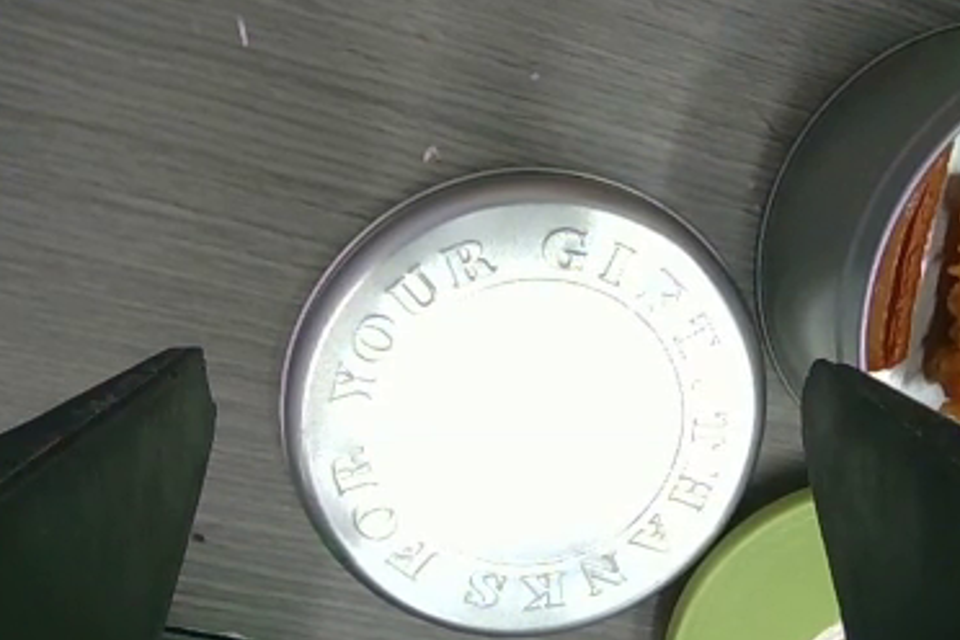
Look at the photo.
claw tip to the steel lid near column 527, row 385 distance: 0.121 metres
